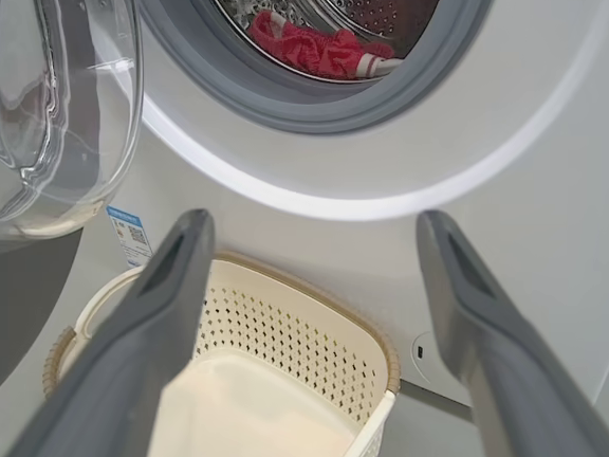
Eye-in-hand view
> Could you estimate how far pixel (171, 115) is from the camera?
18.8 in
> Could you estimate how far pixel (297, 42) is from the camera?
18.6 in
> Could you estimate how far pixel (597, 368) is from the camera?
15.8 in
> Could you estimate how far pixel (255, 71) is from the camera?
17.7 in
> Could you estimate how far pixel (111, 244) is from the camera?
29.4 in
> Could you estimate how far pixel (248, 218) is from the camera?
19.3 in
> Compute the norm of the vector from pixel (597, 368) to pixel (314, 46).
13.7 in
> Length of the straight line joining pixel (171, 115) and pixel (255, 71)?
3.6 in
